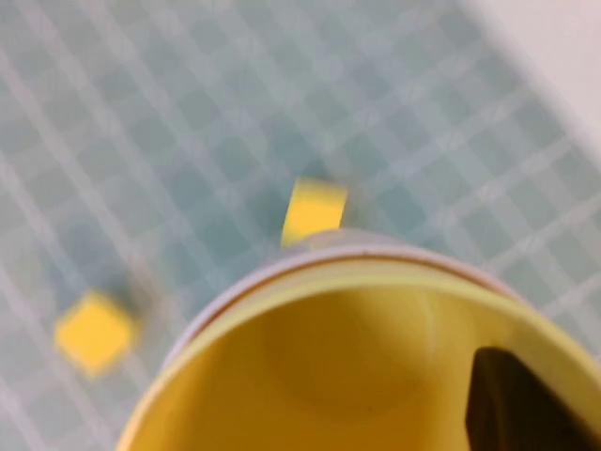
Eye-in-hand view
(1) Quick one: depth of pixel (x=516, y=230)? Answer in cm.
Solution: about 36.7 cm
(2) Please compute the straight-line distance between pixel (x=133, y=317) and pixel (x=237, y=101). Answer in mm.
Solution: about 154 mm
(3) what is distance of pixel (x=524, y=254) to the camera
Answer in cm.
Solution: about 36.5 cm
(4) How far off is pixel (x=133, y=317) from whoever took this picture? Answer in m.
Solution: about 0.353 m
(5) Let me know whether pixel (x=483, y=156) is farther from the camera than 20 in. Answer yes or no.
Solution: no
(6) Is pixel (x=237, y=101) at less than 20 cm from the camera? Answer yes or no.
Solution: no
